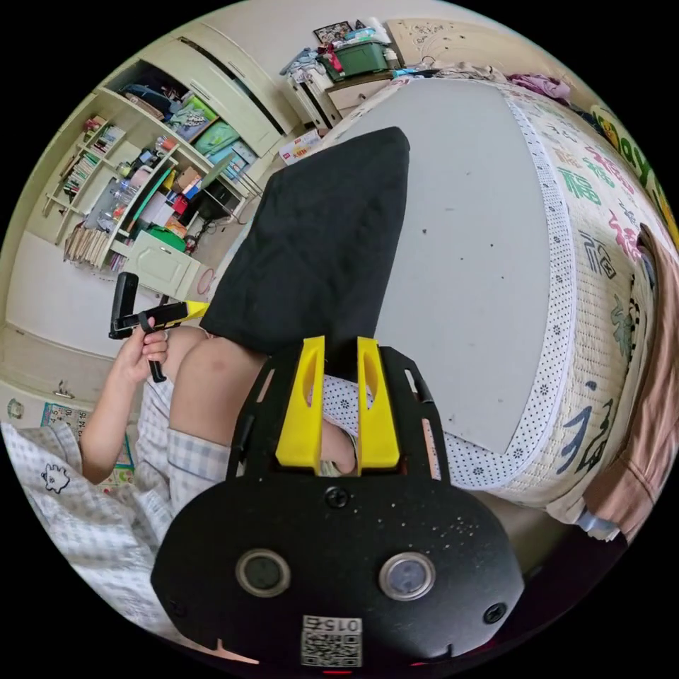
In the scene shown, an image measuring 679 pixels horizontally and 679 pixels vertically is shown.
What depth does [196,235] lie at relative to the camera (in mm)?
2000

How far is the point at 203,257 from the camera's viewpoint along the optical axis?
185.7 cm

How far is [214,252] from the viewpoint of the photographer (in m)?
1.76

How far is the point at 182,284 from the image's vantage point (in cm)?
172.1

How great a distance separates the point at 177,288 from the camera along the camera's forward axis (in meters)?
1.69

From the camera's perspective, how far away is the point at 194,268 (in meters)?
1.78

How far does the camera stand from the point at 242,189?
1720mm

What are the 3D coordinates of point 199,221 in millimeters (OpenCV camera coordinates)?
(-1832, -1647, 1925)

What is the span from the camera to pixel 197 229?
1965mm

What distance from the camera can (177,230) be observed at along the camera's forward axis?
1.59 metres
